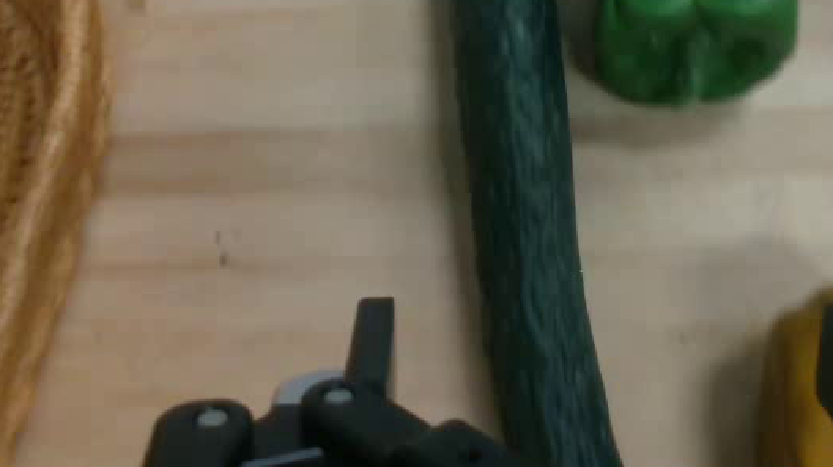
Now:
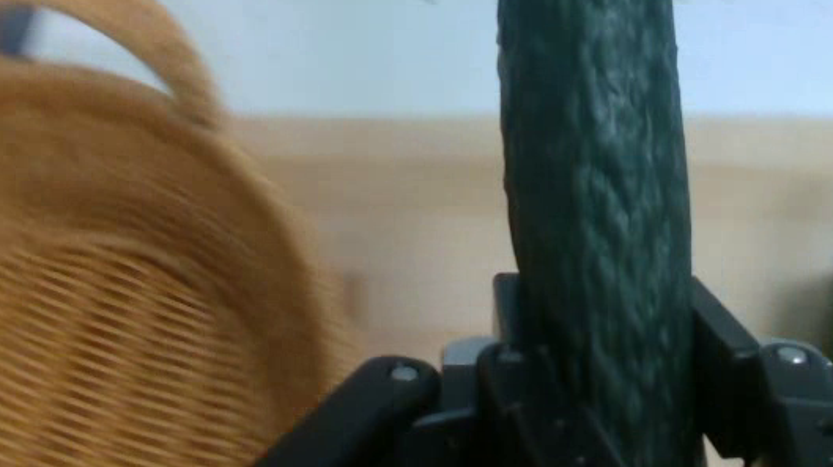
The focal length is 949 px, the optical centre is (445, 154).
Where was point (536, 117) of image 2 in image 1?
moved
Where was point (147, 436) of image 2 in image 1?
out of view
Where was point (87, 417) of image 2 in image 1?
out of view
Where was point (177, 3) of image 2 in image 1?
out of view
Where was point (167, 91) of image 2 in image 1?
out of view
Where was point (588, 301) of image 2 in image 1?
moved
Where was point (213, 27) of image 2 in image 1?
out of view
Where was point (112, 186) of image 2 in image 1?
out of view
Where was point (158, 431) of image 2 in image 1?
out of view
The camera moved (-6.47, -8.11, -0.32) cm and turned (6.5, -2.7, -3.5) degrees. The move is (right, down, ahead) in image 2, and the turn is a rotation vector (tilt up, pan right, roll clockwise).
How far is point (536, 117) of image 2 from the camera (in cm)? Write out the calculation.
Same point in image 1: it moved, so can't triangulate
Depth by eye ~ 14.4 cm
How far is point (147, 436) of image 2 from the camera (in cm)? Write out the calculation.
Same point in image 1: out of view, so can't triangulate
Depth by eye ~ 34.7 cm
